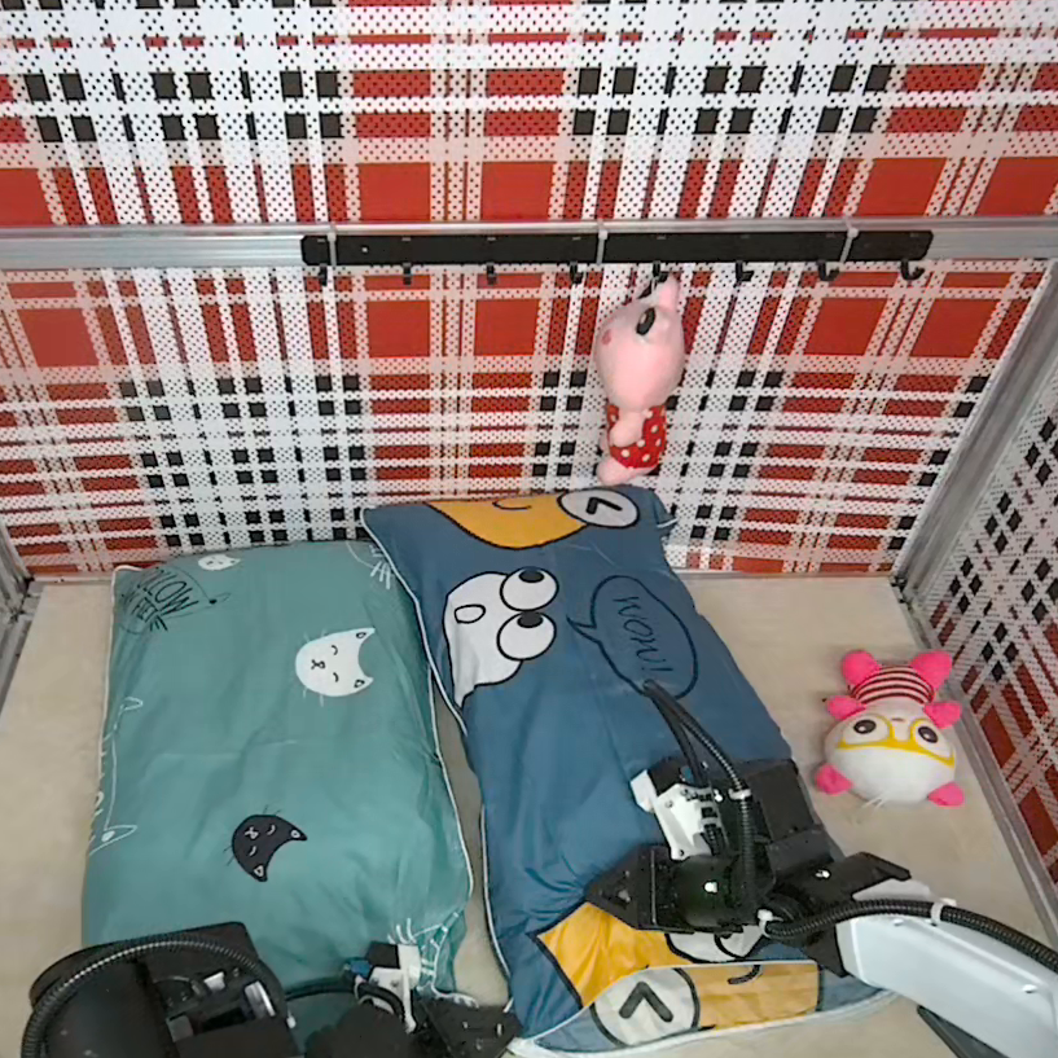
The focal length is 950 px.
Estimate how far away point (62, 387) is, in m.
1.061
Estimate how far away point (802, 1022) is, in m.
0.871
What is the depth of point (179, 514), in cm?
122.0
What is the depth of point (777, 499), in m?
1.203
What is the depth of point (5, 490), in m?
1.162
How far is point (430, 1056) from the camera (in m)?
0.767
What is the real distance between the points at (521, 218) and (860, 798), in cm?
68.2
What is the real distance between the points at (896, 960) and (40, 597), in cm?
105.1
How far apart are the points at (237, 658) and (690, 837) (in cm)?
52.5
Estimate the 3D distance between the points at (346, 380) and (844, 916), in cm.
75.3
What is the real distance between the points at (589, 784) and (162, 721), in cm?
45.2
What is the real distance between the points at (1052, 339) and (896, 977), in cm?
74.0
